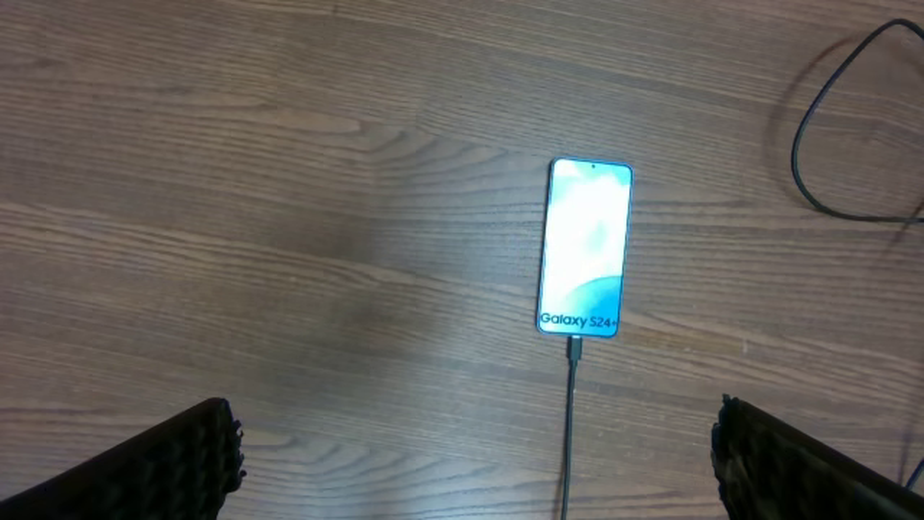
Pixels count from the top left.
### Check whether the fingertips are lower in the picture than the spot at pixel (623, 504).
no

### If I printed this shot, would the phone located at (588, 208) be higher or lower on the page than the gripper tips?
higher

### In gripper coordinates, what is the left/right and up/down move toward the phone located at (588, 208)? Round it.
right: 11 cm, down: 7 cm

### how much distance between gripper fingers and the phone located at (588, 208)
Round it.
35 cm

